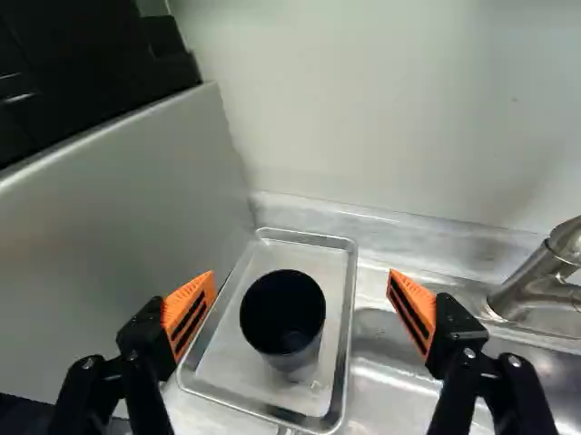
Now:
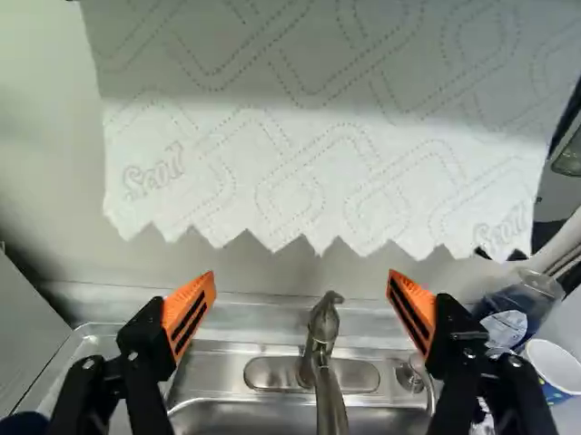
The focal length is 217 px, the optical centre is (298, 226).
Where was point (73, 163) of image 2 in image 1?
[310, 42]
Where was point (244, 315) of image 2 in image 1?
[418, 239]
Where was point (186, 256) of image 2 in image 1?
[379, 164]
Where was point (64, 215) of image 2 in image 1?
[276, 112]
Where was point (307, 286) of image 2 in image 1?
[507, 214]
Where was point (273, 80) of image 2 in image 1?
out of view
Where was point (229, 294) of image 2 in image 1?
[405, 214]
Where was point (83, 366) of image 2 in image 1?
on the gripper
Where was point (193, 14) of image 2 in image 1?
out of view
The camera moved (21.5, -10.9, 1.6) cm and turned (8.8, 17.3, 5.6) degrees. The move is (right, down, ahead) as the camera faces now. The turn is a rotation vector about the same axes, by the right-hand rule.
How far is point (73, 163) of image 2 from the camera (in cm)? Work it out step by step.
Same point in image 1: (310, 42)
Lens distortion: too large to triangulate
Depth ≈ 29.3 cm
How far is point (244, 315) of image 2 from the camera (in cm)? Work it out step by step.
Same point in image 1: (418, 239)
Lens distortion: small
Corrected for the turn = (418, 239) rotated by (-8.8, -17.3, -5.6) degrees = (346, 262)
Shift in x = 346 − 244 = 102 px
Pixels from centre = 346 − 298 = 48 px
Depth = (focal length × move right − pixels from centre × move ahead) ÷ shift = (217 × 21.5 − 48 × 1.6) ÷ 102 = (4665.5 − 76.8) ÷ 102 = 4588.7 ÷ 102 = 45.0 cm
